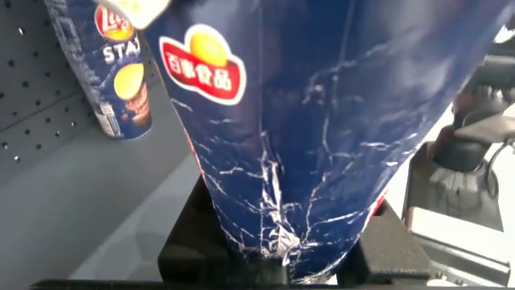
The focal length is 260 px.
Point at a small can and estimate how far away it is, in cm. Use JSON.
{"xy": [113, 72], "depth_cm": 29.1}
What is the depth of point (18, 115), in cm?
28.8
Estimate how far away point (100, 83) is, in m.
0.29
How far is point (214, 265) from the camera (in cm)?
6.7
